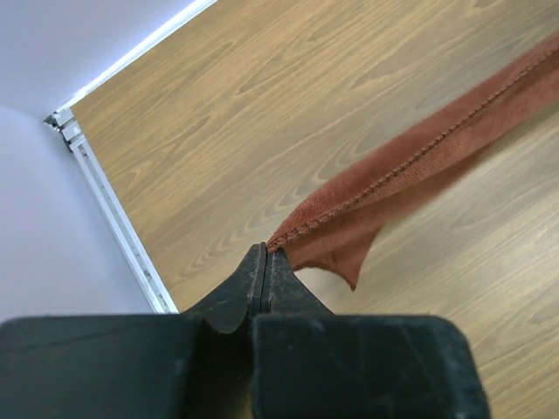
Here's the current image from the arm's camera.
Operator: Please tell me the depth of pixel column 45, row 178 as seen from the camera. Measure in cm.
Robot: 47 cm
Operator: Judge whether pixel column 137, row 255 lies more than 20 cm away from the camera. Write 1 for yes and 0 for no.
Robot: 1
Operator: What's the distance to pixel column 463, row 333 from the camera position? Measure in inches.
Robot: 16 in
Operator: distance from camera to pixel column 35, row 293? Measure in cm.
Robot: 35 cm
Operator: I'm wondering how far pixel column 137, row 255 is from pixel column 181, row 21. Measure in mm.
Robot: 355 mm
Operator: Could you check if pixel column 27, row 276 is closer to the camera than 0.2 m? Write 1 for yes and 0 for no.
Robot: 0
